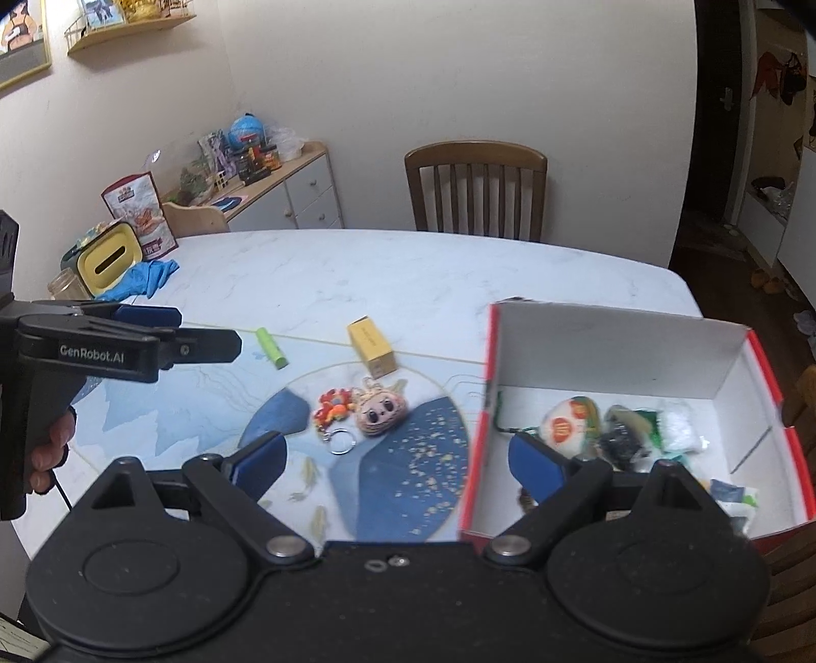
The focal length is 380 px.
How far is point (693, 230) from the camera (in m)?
1.963
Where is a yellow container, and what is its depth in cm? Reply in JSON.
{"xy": [106, 262], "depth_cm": 67.9}
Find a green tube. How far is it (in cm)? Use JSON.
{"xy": [271, 347], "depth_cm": 47.1}
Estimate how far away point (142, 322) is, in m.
0.238
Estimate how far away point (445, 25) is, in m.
0.839
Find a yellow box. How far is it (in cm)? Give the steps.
Position in the image: (372, 346)
Edges: (359, 355), (386, 338)
Size in the image = √((386 - 359)² + (355 - 338)²) = 32 px
True size ≈ 3.6 cm
Depth = focal length · true size / size in the image = 380 · 3.6 / 32 = 42.8 cm
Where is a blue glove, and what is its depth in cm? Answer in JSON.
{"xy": [148, 278], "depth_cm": 67.6}
